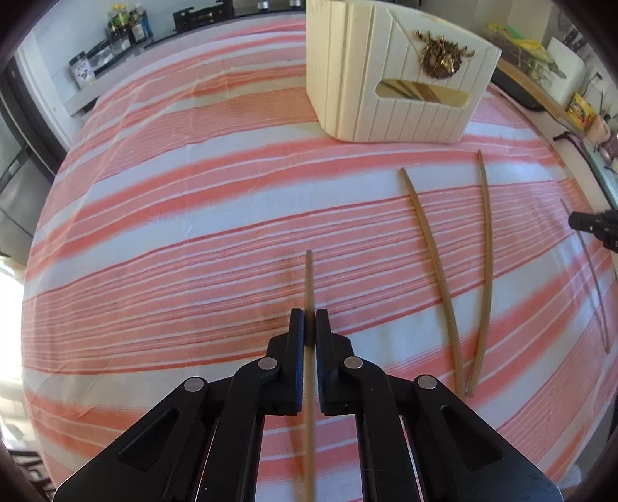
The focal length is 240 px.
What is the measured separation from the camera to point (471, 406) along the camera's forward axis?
102 mm

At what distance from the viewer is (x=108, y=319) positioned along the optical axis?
4.91 inches

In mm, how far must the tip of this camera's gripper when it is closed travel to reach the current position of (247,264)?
48

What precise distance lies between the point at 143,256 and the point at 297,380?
0.465ft

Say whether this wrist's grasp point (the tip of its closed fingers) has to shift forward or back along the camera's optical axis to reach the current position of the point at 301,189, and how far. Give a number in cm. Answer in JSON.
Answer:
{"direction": "forward", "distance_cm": 3.6}

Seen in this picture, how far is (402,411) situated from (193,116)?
305 millimetres

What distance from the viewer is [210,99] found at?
0.23m

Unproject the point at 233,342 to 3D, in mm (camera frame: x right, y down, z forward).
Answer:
(-42, 49, 124)

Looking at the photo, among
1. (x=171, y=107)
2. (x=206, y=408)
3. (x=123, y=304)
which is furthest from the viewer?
(x=171, y=107)

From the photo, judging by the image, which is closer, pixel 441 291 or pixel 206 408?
pixel 206 408

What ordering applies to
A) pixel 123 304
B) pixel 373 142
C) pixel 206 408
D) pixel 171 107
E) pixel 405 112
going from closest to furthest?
pixel 206 408
pixel 123 304
pixel 405 112
pixel 373 142
pixel 171 107

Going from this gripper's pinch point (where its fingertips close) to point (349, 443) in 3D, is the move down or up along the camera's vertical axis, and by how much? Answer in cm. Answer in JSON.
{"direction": "down", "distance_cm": 6.9}

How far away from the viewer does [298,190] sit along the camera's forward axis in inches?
6.53

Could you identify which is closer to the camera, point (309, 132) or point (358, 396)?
point (358, 396)

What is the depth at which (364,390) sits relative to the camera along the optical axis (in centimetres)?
6.5

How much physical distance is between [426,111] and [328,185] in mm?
114

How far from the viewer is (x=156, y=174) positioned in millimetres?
177

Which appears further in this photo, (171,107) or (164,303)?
(171,107)

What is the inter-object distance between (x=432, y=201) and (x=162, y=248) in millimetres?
204

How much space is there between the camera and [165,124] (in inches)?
8.32

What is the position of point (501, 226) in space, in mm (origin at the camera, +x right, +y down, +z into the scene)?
(171, -26, 157)

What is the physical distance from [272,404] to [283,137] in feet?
0.65

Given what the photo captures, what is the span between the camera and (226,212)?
159mm

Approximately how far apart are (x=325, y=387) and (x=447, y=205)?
16.3 cm

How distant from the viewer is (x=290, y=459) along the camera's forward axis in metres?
0.10

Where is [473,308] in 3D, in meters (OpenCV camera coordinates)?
(0.112, 0.036, 0.129)

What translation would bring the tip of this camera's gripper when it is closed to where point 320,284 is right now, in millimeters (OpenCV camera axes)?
(8, -18, 8)
